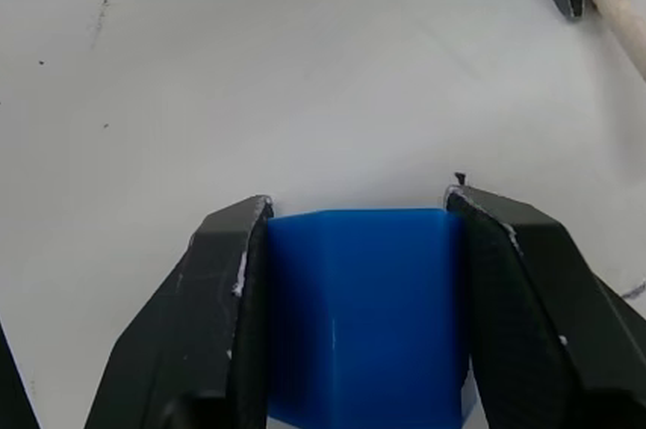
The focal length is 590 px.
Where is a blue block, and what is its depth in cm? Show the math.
Location: (362, 361)
Opposite edges: (271, 327), (457, 321)
Span in pixels = √((457 - 271)² + (327 - 321)²) = 186 px
Actual span ≈ 2.6 cm
Depth = focal length × actual span / span in pixels = 590 × 2.6 / 186 = 8.2 cm
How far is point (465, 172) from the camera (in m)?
0.108
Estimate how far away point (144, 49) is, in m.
0.120
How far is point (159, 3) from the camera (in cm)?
12.3
